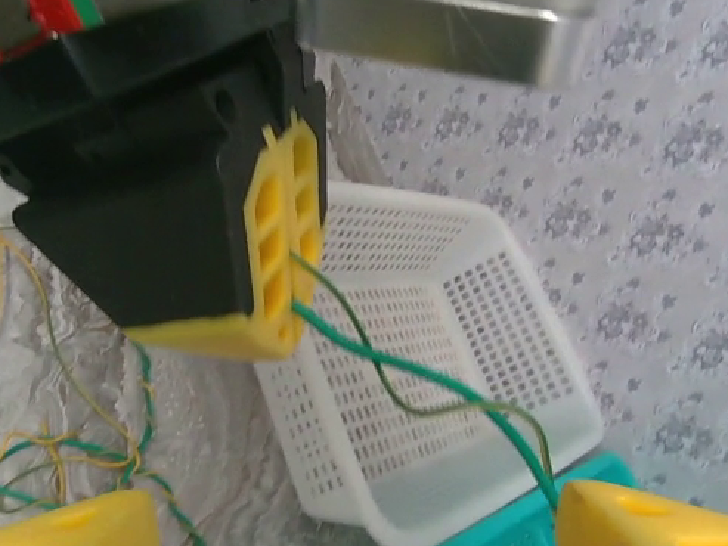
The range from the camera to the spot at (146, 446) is 35.9cm.
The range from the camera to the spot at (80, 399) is 34.6cm.
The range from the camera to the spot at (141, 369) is 38.2cm.
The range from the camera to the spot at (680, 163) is 52.9cm.
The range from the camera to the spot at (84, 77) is 7.6cm.
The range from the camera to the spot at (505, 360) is 61.2cm.
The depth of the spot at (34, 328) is 34.9cm.
